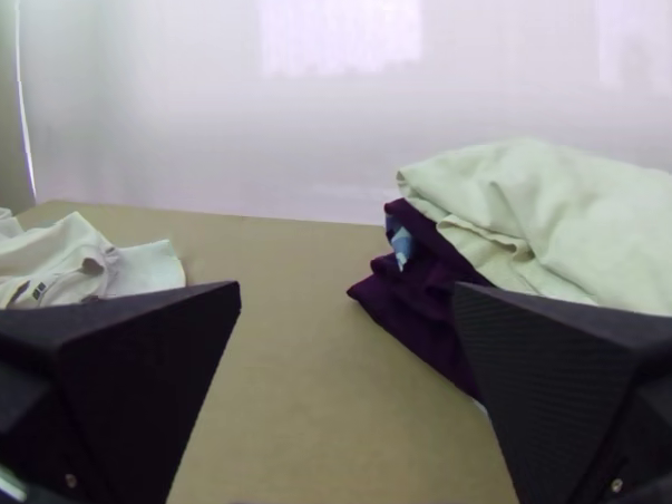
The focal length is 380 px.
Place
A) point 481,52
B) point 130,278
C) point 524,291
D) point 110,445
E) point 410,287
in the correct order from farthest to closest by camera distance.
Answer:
point 481,52 > point 130,278 > point 410,287 > point 524,291 > point 110,445

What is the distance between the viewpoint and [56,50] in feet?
2.501

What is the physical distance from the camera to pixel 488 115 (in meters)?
0.565

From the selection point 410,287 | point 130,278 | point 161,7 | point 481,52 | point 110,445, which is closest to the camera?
point 110,445

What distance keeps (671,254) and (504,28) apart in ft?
1.677

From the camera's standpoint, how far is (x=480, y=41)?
1.692 feet

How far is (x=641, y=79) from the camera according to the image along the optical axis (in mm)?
450

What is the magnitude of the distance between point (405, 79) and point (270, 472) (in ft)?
1.907

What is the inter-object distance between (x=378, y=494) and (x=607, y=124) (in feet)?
2.105

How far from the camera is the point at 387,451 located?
8.92 inches

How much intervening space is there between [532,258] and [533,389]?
0.180 meters

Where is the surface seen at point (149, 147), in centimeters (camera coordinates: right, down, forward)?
(-43.3, -22.7, 78.7)

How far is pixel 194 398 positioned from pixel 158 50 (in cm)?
82.7

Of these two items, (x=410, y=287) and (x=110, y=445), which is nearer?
(x=110, y=445)

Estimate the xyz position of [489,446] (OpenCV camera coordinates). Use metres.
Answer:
(0.099, 0.133, 0.217)

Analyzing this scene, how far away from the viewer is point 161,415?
2.82 inches

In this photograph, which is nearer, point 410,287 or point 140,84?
point 410,287

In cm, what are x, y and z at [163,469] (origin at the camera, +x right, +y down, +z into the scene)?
(-3.9, 5.2, 7.1)

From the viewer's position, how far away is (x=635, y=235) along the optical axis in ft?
0.559

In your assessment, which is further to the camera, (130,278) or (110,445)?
(130,278)

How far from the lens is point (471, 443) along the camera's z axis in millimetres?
222

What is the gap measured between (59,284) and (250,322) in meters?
0.207

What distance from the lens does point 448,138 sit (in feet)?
1.970
